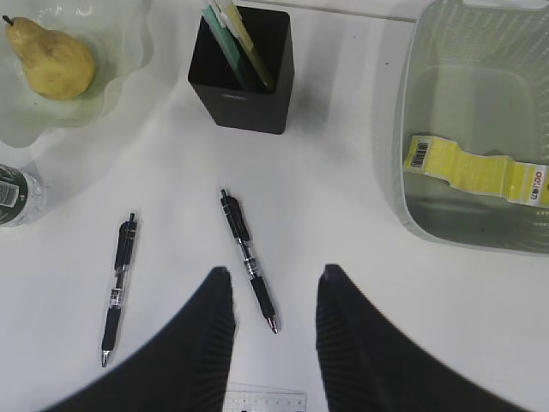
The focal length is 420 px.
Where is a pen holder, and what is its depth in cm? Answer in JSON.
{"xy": [235, 107], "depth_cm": 37.8}
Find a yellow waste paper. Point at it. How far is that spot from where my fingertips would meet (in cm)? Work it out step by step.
Where the fingertips would meet: pixel (272, 277), depth ≈ 12.1 cm
Yellow waste paper: pixel (433, 156), depth ≈ 39.4 cm
Ahead = object depth - fingertip depth = 39.4 - 12.1 = 27.3 cm
Right of the fingertips ≈ 14.8 cm
Down from the fingertips ≈ -5.6 cm
Total distance = sqrt(ahead^2 + right^2 + down^2) = sqrt(27.3^2 + 14.8^2 + (-5.6)^2) = 31.6 cm
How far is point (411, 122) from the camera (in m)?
0.423
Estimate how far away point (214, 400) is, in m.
0.089
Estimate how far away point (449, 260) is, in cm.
39.6
